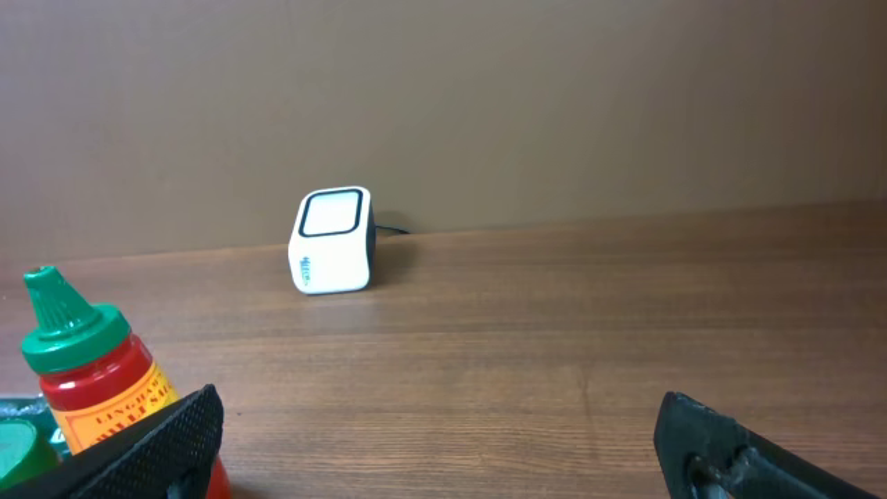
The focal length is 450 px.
Check whether the green cap at pixel x=81, y=330 sits less than 40 cm away from the jaw tips.
1. Yes 2. No
1.
